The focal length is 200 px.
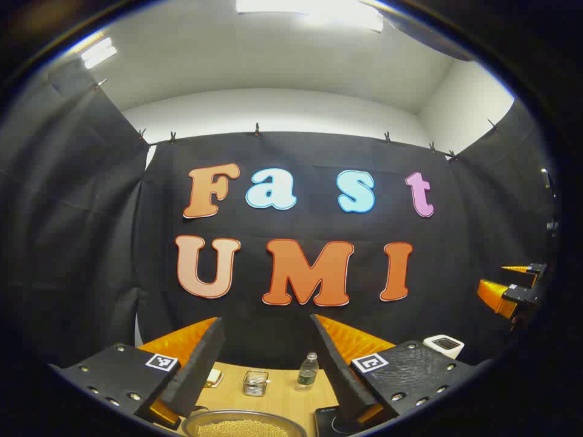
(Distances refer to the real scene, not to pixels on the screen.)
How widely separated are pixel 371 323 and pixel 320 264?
0.294m

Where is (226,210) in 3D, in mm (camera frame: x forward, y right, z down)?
(585, -202, -30)

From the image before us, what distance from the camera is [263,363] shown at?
461mm

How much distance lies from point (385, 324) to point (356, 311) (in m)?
0.147

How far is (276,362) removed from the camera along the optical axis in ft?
1.529

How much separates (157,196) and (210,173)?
0.742ft

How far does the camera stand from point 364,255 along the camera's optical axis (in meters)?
0.555

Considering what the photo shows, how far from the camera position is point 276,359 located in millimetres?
470

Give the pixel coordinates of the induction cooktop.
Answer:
(329, 422)

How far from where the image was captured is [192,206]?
587mm

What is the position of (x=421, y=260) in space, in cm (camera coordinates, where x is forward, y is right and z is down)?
(56.5, 47.0, 16.3)

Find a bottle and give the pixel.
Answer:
(308, 371)

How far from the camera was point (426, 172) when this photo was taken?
65.6cm

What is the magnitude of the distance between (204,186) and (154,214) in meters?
0.227

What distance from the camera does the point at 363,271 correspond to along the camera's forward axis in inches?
21.36

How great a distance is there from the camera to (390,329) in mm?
510

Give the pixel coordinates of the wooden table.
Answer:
(277, 397)

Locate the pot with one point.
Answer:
(244, 423)
